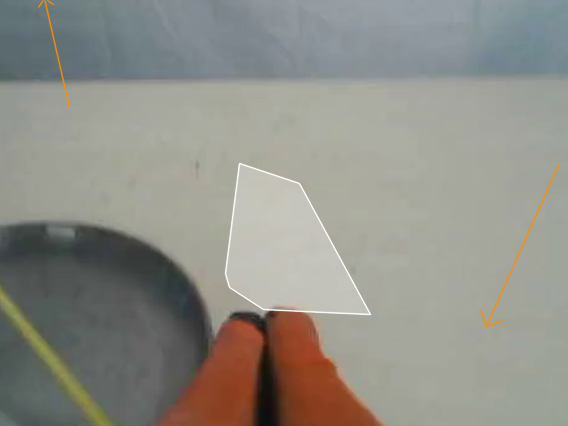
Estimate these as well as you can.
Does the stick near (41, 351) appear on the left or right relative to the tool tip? left
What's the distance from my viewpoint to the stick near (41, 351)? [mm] ~356mm
